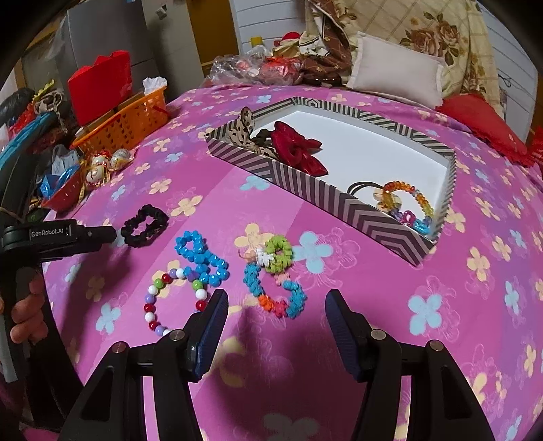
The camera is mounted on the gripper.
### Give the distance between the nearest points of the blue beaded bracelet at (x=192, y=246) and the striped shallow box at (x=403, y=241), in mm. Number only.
97

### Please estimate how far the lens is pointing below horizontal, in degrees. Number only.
48

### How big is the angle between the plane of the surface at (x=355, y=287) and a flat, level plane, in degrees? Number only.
0

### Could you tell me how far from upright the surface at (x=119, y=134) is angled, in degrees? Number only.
10

